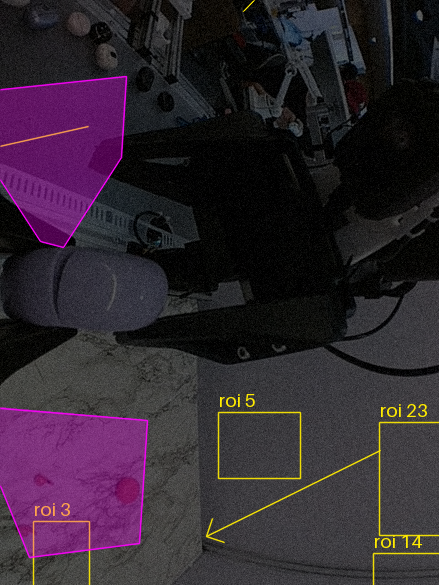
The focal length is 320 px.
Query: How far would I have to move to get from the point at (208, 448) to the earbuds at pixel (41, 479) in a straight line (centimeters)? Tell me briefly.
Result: Approximately 51.6 cm.
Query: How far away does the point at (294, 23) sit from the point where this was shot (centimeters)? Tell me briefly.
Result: Maybe 262.2 cm.
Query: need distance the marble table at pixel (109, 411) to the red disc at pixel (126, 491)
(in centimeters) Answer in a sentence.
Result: I get 14.5 cm.
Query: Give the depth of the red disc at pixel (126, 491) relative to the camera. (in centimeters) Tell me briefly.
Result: 42.8 cm, roughly.
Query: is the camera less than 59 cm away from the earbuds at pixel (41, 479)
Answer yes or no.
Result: yes
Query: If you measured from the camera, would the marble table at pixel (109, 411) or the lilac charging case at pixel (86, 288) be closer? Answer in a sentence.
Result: It's the lilac charging case.
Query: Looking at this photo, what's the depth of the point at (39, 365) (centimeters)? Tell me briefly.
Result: About 34.5 cm from the camera.
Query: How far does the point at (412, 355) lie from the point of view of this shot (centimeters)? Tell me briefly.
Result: Roughly 56.8 cm.
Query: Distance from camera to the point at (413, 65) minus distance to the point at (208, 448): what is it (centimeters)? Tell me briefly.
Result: 293.7 cm farther.
